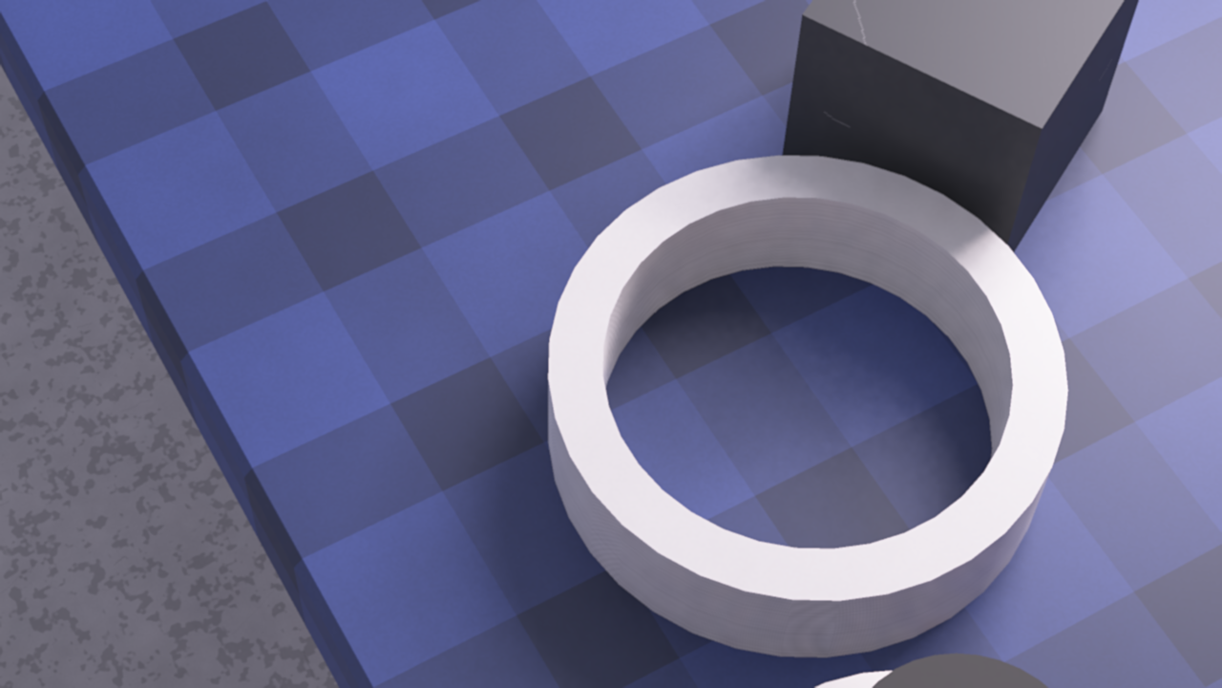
more remote of the point at 1137,19 and the block @ 958,94: The point at 1137,19
the point at 944,271 depth estimate: 45.1 centimetres
lens-to-point at 905,612 distance: 41.8 centimetres
camera range to the point at 806,77: 45.6 centimetres
the block @ 958,94 ↔ the point at 944,271 distance: 3.6 centimetres
distance camera to the point at 662,531: 41.3 centimetres
the point at 763,605 depth from viewpoint: 41.1 centimetres
